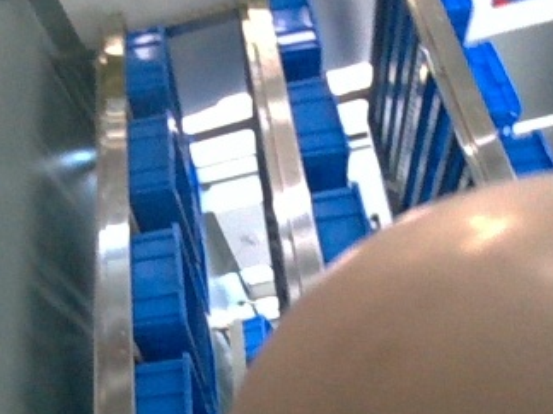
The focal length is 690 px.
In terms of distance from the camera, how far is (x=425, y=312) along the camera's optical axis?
75 mm

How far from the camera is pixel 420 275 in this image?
79 mm

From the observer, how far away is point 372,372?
7.3 centimetres

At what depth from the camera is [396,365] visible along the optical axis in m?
0.072

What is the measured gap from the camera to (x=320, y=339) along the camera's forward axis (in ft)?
0.263

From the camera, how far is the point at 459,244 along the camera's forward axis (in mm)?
80

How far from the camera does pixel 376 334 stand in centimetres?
7.6

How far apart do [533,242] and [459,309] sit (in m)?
0.011

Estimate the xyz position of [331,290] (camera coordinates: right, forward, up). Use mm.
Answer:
(7, 87, -11)

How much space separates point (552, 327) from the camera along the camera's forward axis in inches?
2.71

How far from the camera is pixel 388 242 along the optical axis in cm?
8.7

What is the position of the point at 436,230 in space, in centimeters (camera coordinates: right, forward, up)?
(1.9, 8.3, -0.3)

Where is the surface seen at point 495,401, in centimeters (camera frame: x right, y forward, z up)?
(2.1, 6.6, -1.9)
